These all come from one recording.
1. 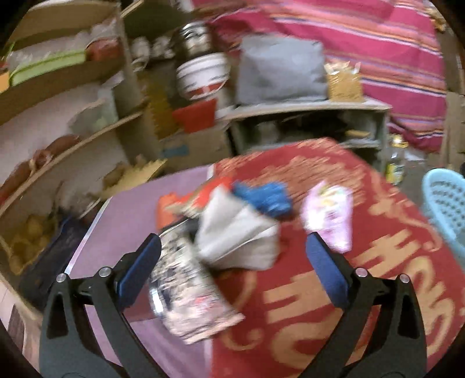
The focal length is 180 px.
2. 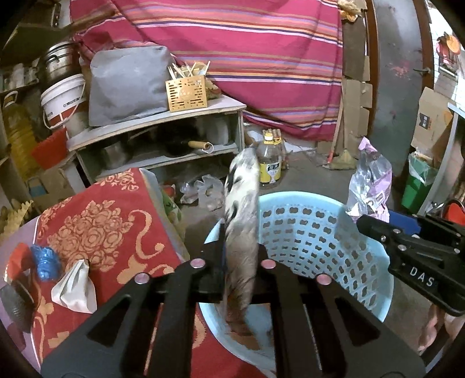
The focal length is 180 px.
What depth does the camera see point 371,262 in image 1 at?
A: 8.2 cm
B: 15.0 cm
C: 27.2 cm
B
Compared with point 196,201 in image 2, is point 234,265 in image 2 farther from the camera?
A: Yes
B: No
B
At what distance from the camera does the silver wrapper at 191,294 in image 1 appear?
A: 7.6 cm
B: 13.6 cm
B
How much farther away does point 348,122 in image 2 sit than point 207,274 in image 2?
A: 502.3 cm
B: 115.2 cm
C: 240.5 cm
B
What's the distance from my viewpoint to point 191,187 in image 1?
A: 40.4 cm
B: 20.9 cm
A
